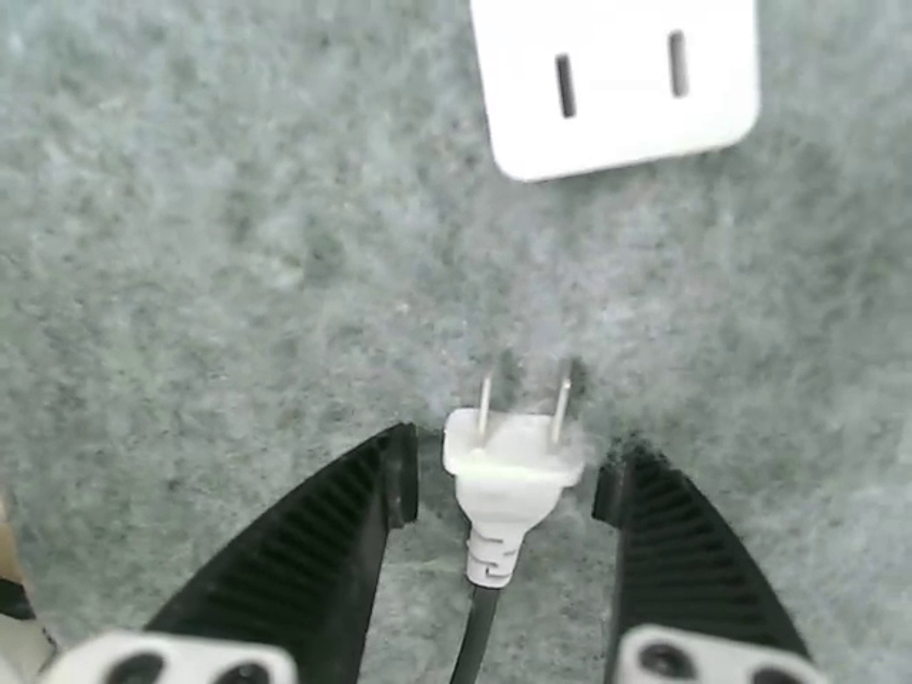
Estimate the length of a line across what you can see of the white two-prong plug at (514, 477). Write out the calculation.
Actual size ~ 2.5 cm
Edges: (457, 490), (582, 464)
Size in the image = sqrt((582 - 457)**2 + (490 - 464)**2) = 128 px
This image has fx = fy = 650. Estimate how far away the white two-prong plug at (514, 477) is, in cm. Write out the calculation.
Depth = focal length * actual size / size in the image = 650 * 2.5 / 128 = 12.7 cm
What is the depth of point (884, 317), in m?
0.13
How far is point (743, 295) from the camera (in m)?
0.13
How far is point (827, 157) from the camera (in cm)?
11.5
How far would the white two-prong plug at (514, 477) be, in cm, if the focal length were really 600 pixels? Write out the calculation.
Depth = focal length * actual size / size in the image = 600 * 2.5 / 128 = 11.7 cm
